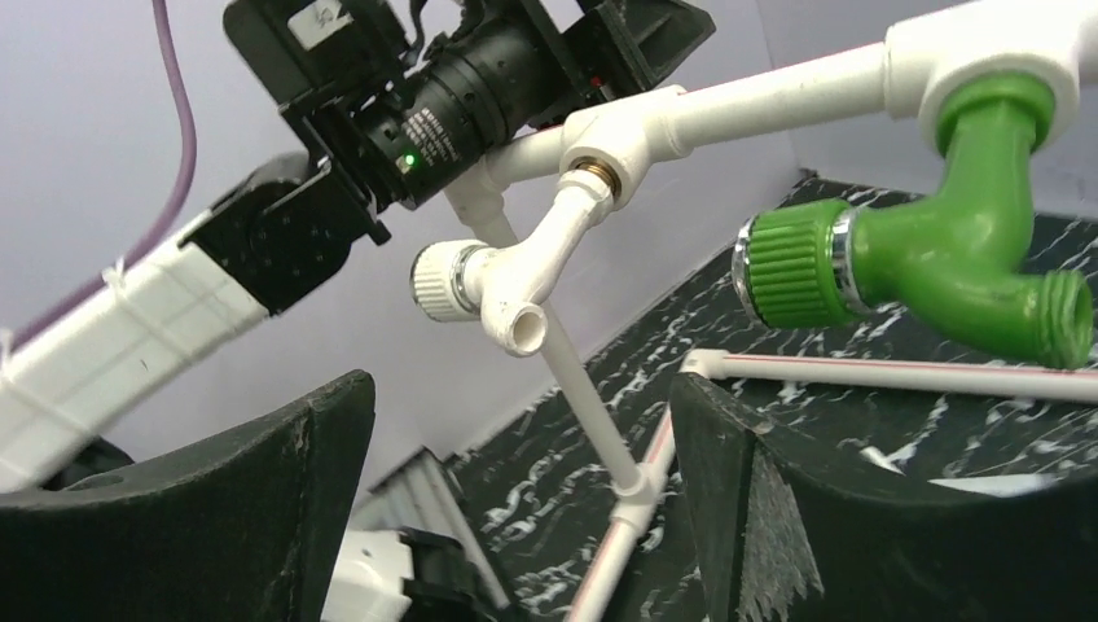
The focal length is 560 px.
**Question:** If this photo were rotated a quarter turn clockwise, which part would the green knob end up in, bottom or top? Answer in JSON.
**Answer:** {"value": "bottom"}

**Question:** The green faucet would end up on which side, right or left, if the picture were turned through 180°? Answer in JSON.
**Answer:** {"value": "left"}

